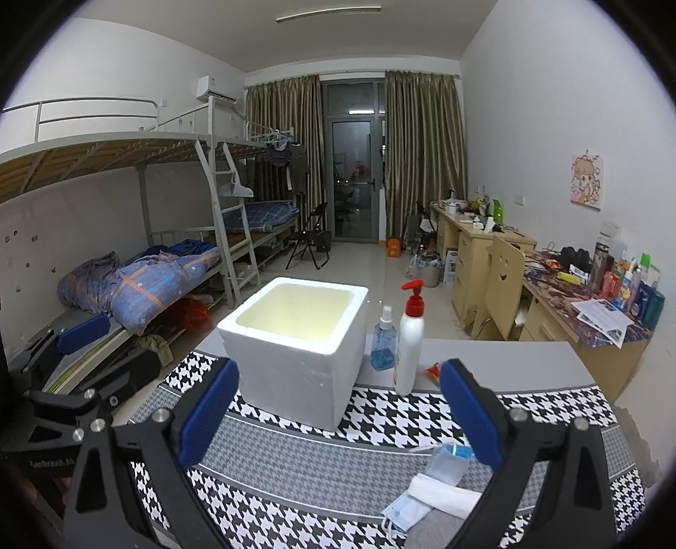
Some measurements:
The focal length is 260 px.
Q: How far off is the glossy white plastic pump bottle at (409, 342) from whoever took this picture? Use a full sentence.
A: The distance between the lens and the glossy white plastic pump bottle at (409, 342) is 14.3 inches.
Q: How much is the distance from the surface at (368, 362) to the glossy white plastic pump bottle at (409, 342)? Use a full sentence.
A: Measured in 3D, the distance from the surface at (368, 362) to the glossy white plastic pump bottle at (409, 342) is 6.0 inches.
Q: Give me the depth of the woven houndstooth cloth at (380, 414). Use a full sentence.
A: The woven houndstooth cloth at (380, 414) has a depth from the camera of 14.7 inches.
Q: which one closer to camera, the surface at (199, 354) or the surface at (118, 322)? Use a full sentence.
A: In the comparison between the surface at (199, 354) and the surface at (118, 322), the closer to the camera is the surface at (199, 354).
